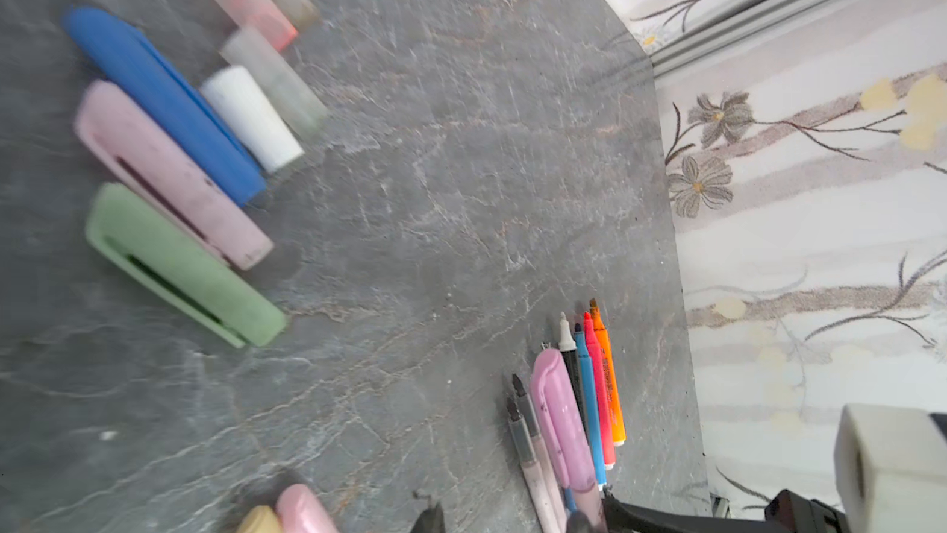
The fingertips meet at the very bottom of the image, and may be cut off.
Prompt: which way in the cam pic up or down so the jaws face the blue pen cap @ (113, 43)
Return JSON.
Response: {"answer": "up"}

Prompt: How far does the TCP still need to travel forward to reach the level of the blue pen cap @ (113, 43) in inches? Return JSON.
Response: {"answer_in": 2.7}

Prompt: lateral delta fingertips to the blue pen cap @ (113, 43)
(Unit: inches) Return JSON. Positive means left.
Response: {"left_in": 4.2}

